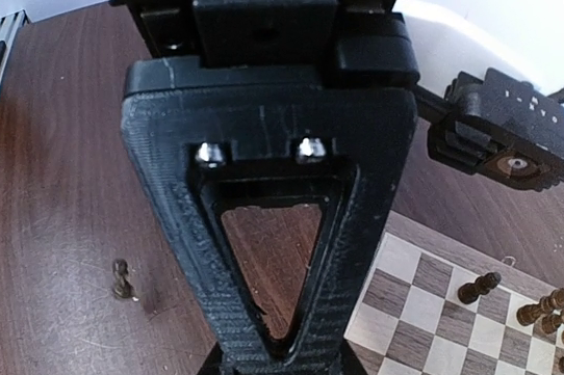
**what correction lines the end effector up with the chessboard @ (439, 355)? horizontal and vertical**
Before approaching the chessboard, the arm must first move 115 mm right and 120 mm down.

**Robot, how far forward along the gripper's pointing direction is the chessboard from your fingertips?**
For the fingertips to be even with the chessboard, the arm must advance 72 mm.

